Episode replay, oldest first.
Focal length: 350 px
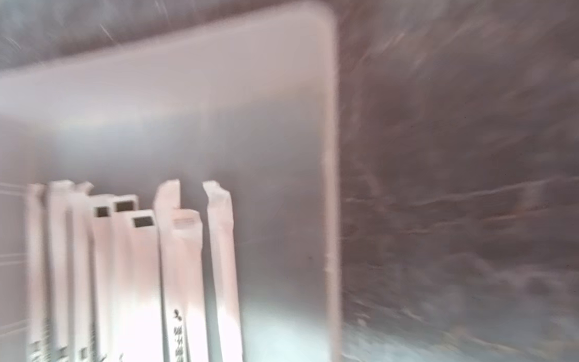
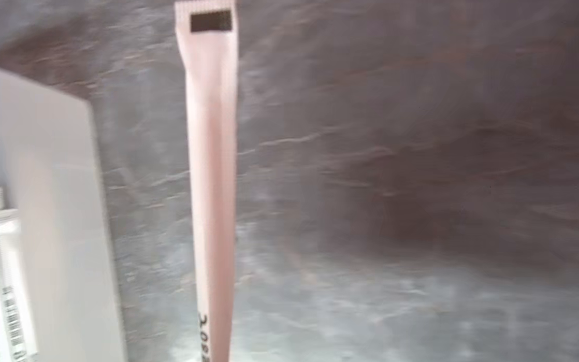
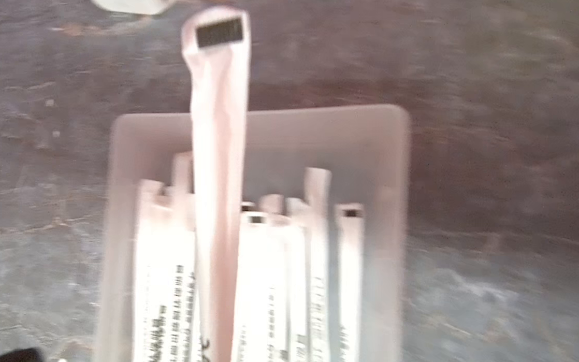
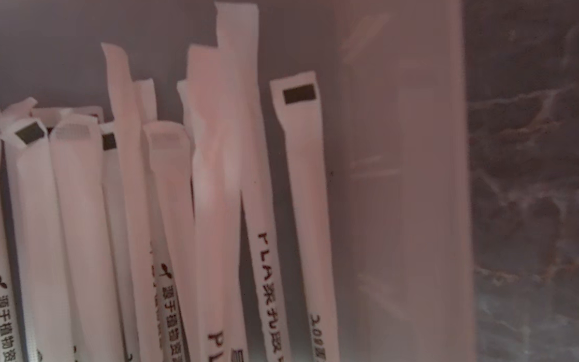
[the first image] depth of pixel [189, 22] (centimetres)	18.2
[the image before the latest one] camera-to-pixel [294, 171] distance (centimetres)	25.9
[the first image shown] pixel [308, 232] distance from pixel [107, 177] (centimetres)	10.9
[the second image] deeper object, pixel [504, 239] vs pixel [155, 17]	pixel [155, 17]
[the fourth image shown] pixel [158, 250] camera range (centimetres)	10.5
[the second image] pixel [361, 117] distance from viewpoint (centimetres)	16.4
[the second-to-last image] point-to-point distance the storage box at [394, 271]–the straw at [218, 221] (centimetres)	18.4
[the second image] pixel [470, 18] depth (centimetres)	16.0
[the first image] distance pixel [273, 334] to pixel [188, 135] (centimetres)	9.8
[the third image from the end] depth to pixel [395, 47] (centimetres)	16.4
